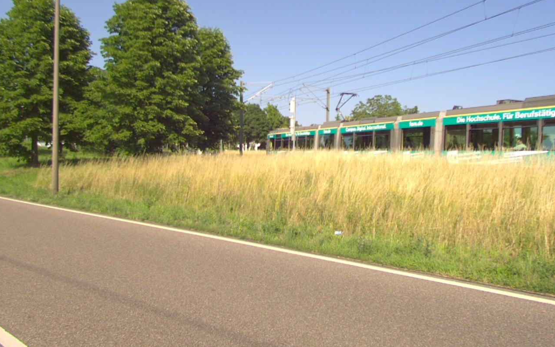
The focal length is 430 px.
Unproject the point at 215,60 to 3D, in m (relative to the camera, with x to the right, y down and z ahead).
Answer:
(-4.44, -7.78, 30.31)

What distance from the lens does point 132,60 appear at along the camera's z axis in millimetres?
22445

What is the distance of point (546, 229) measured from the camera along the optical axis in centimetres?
633

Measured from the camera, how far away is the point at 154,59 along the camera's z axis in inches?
916

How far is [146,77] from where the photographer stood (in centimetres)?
2267

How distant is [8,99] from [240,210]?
71.0 ft

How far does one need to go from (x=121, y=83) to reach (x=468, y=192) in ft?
62.4

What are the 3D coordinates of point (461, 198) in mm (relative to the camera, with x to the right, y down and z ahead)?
(3324, 435, 8070)

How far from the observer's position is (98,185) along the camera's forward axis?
15.0 m

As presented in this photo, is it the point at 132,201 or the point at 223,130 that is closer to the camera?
the point at 132,201

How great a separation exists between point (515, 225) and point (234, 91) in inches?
1055

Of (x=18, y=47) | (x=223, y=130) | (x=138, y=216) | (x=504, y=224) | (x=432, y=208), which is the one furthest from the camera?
(x=223, y=130)

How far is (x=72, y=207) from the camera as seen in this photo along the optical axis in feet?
38.0

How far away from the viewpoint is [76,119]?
25382 mm

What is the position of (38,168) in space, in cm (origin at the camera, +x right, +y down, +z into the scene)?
(-1428, -27, 2545)

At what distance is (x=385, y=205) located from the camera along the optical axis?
26.6 ft

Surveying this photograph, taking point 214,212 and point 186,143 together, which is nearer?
point 214,212

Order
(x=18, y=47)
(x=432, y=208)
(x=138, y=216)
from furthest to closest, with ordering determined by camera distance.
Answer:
(x=18, y=47), (x=138, y=216), (x=432, y=208)

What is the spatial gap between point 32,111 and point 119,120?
7.53 metres

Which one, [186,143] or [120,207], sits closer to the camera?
[120,207]

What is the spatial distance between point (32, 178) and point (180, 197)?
40.6ft

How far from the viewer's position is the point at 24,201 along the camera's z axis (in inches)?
533

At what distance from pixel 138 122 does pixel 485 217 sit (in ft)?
62.0
